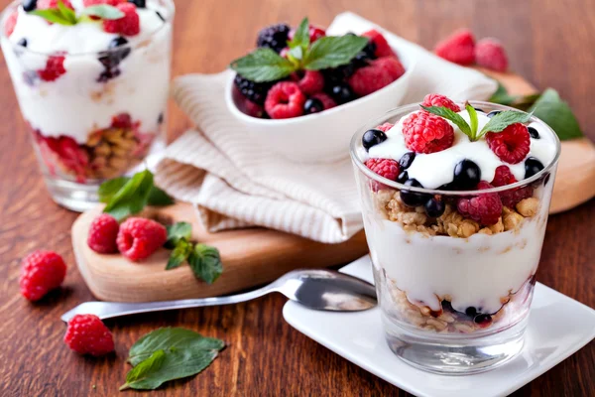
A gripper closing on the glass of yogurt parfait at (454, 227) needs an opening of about 7.0 centimeters.
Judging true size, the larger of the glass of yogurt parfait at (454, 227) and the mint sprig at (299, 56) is the glass of yogurt parfait.
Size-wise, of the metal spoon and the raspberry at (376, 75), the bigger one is the metal spoon.
